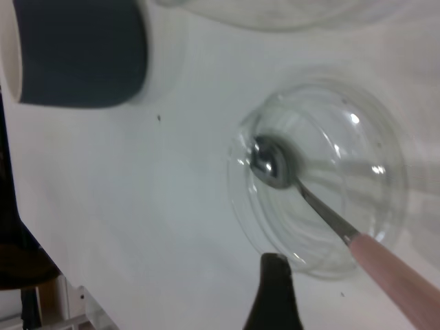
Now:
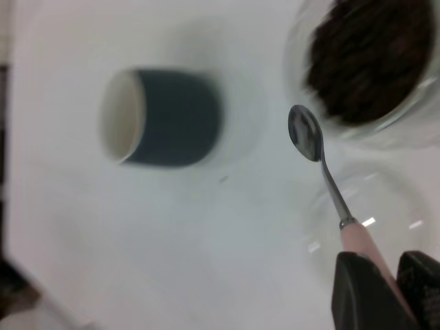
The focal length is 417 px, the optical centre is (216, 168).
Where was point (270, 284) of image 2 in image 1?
[215, 245]
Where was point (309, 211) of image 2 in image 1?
[247, 147]
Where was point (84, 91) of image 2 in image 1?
hidden
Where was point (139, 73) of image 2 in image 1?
out of view
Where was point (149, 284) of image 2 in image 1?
[115, 246]
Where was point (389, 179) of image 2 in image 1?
[335, 88]
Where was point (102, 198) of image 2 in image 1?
[72, 153]
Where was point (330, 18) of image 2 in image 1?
out of view
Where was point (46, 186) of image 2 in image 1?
[35, 146]
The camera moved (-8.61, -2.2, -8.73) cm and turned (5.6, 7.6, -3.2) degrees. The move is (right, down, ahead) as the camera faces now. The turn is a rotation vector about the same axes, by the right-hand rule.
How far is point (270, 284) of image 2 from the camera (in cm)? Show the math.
Match in image 1: (215, 245)
Lens distortion: small
With the camera's turn undone = (215, 245) rotated by (-5.6, -7.6, 3.2) degrees = (153, 287)
Parallax in x = 153 - 270 = -117 px
Pixels from centre = 153 - 216 = -63 px
Depth = (focal length * move right - pixels from centre * move ahead) / parallax = (417 * (-8.61) - (-63) * (-8.73)) / (-117) = (-3590.37 - 549.99) / (-117) = -4140.36 / (-117) = 35.4 cm
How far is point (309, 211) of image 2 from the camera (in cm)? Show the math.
Match in image 1: (247, 147)
Lens distortion: small
With the camera's turn undone = (247, 147) rotated by (-5.6, -7.6, 3.2) degrees = (192, 188)
Parallax in x = 192 - 309 = -117 px
Pixels from centre = 192 - 216 = -24 px
Depth = (focal length * move right - pixels from centre * move ahead) / parallax = (417 * (-8.61) - (-24) * (-8.73)) / (-117) = (-3590.37 - 209.52) / (-117) = -3799.89 / (-117) = 32.5 cm
